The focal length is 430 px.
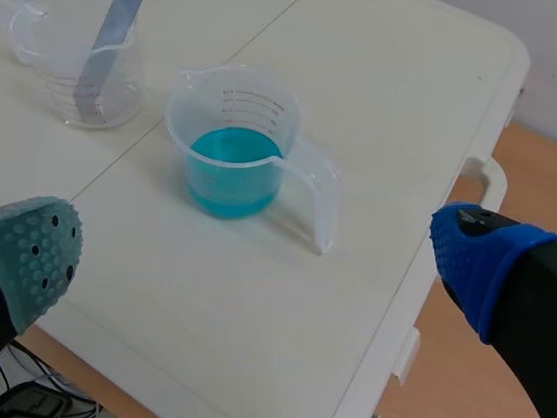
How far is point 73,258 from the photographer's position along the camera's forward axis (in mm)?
109

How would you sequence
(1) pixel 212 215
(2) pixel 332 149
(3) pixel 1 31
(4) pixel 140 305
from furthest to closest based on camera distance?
1. (3) pixel 1 31
2. (2) pixel 332 149
3. (1) pixel 212 215
4. (4) pixel 140 305

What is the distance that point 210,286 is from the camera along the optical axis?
1.056 feet

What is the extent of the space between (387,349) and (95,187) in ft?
0.858

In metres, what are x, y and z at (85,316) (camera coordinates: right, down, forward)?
(-0.134, 0.075, 0.304)

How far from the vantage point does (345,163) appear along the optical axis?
392 millimetres

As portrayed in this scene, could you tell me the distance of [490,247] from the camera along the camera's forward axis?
89 mm

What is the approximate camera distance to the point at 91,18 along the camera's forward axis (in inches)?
14.69

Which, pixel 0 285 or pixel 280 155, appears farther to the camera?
pixel 280 155

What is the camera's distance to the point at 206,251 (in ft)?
1.104

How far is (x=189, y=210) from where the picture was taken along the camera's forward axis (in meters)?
0.354

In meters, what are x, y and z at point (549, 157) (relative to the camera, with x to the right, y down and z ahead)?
(0.473, -0.090, 0.729)

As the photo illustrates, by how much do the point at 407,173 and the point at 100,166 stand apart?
0.882 ft

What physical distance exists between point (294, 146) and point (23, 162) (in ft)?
0.770

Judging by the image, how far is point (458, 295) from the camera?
0.329 ft

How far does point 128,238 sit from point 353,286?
6.93 inches

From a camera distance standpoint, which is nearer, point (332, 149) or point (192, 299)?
point (192, 299)
